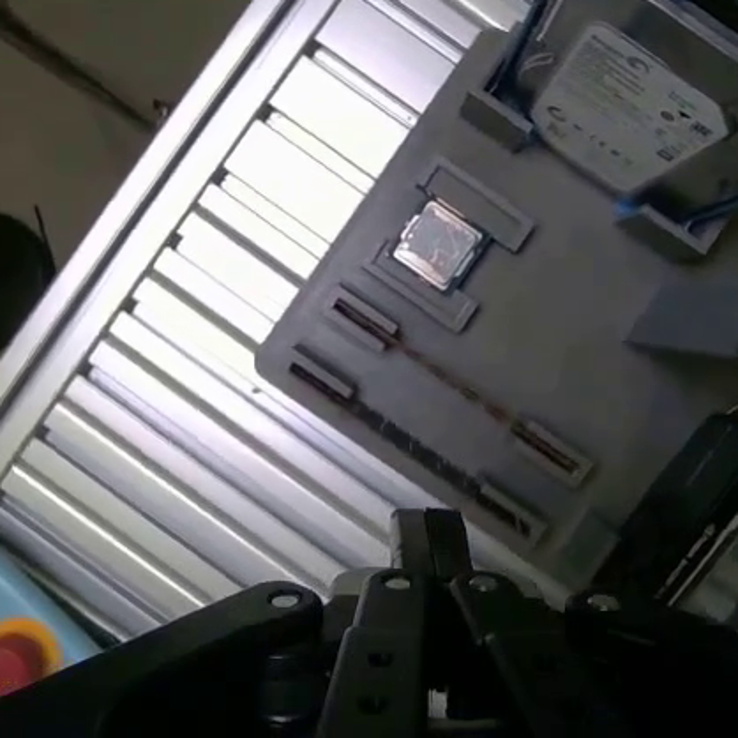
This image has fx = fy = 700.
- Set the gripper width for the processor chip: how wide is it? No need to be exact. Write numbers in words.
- Thirty-five millimetres.
